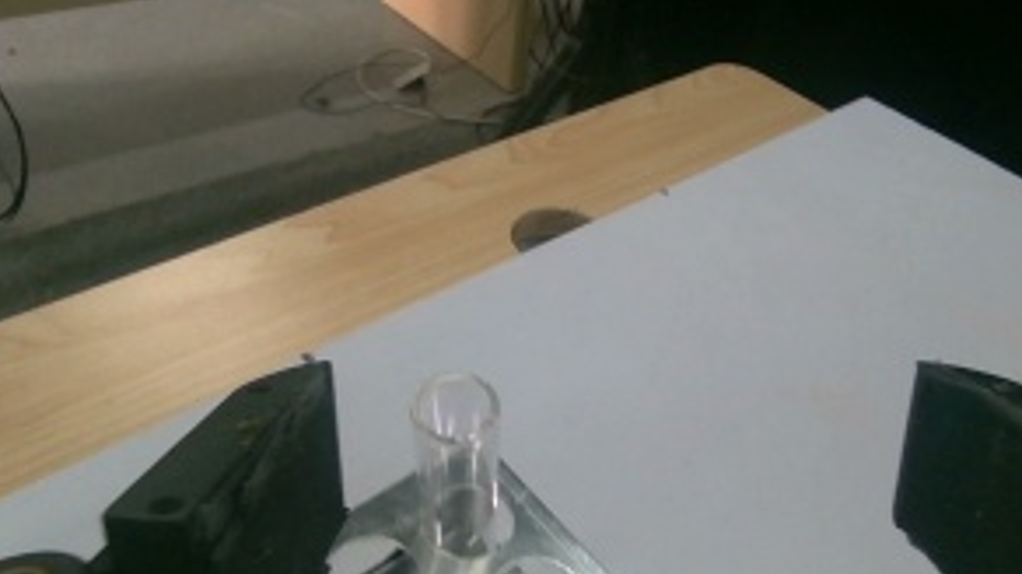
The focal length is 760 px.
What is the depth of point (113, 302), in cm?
31.3
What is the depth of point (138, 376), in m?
0.289
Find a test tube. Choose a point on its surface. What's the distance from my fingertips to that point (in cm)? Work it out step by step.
Where the fingertips would meet: at (610, 438), depth ≈ 11.2 cm
Test tube: at (456, 407), depth ≈ 12.8 cm
Forward = object depth - fingertip depth = 12.8 - 11.2 = 1.6 cm
Right of the fingertips ≈ -2.4 cm
Down from the fingertips ≈ -0.4 cm
Distance = sqrt(forward^2 + right^2 + down^2) = sqrt(1.6^2 + (-2.4)^2 + (-0.4)^2) = 2.9 cm
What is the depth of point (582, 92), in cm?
139.2
